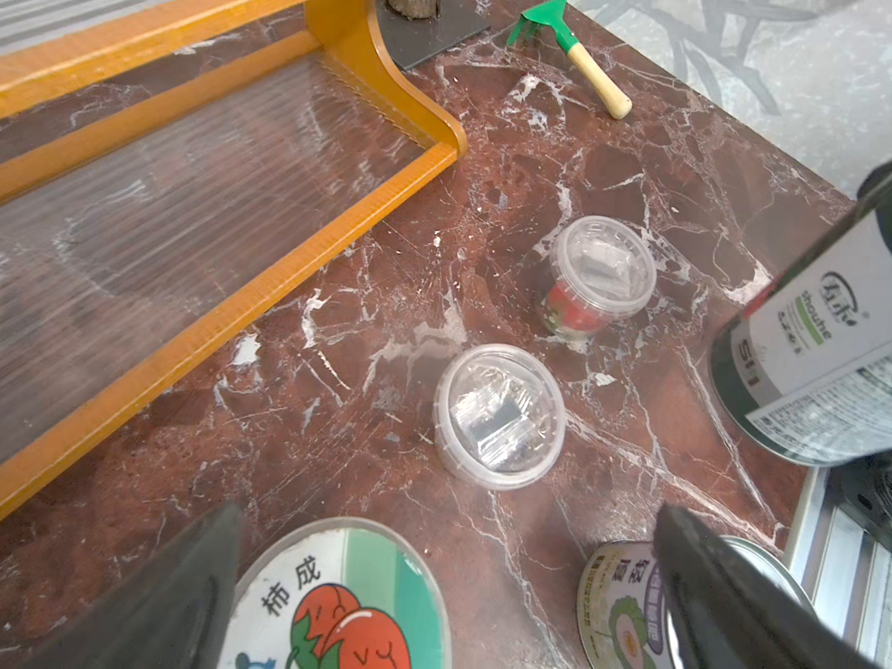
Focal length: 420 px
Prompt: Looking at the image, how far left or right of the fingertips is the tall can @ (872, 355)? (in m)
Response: 0.136 m right.

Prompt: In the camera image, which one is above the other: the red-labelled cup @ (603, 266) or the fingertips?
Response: The red-labelled cup @ (603, 266).

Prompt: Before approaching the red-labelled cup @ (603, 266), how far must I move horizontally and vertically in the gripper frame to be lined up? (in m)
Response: 0.107 m right, then 0.027 m down.

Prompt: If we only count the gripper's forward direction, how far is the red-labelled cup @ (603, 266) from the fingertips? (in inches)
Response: ~7.7 in.

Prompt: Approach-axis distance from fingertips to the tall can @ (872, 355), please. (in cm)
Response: ~4.9 cm.

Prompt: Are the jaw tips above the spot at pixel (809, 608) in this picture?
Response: Yes.

